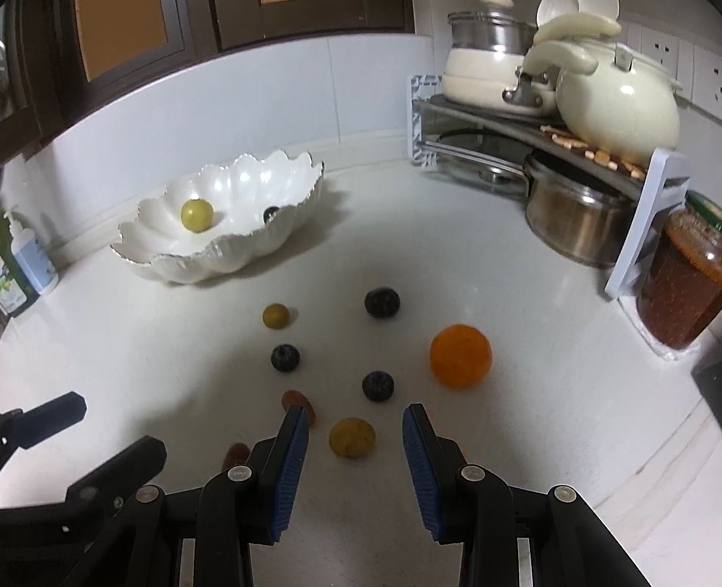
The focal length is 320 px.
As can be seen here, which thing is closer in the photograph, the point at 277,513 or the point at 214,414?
the point at 277,513

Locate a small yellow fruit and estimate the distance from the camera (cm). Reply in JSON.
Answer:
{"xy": [352, 437], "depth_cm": 17.3}

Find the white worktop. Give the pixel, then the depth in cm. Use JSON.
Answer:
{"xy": [532, 344], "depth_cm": 23.6}

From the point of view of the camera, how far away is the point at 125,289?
1.128ft

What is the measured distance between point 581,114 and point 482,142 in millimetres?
318

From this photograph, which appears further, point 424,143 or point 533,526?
point 424,143

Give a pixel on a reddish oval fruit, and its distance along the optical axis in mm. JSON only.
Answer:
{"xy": [293, 396], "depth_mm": 205}

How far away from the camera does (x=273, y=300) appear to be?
29.7 cm

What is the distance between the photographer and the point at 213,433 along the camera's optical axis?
0.20 metres

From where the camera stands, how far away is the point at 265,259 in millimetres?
351

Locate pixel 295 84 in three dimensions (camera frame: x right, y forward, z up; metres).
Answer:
(-0.103, 0.437, 0.346)

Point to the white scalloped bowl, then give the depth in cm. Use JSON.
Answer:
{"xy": [185, 266], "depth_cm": 27.0}

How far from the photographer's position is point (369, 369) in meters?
0.23

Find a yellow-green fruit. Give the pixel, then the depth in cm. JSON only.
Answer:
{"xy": [196, 215], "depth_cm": 38.2}

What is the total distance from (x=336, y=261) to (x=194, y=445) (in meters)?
0.22

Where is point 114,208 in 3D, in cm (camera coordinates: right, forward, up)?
(-45.1, 44.7, 17.2)

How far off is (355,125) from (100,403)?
55.1cm

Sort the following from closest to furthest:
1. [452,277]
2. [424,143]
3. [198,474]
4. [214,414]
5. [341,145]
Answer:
[198,474]
[214,414]
[452,277]
[424,143]
[341,145]

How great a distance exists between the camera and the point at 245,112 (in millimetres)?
441

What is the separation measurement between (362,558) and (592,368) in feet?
0.74

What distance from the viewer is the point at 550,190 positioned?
298 mm

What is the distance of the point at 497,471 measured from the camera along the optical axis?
16.4 centimetres
